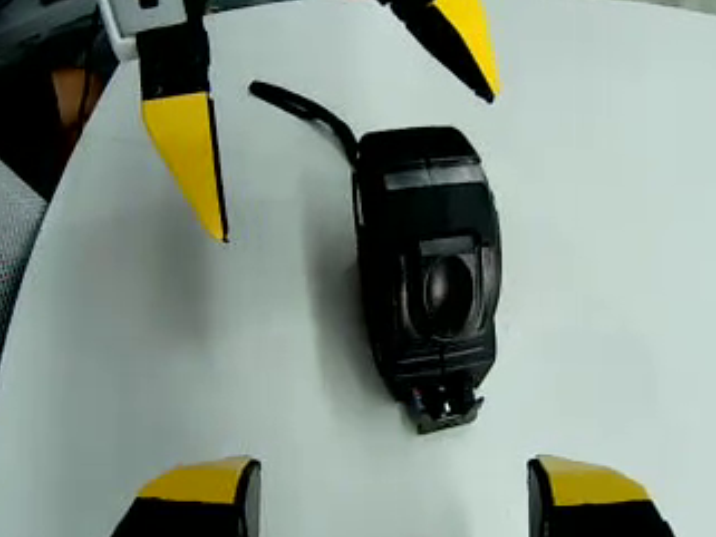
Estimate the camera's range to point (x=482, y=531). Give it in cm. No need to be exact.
15 centimeters.
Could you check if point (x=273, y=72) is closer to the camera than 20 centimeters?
No.
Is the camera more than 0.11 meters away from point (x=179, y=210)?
Yes.
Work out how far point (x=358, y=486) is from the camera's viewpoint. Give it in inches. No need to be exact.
6 inches.
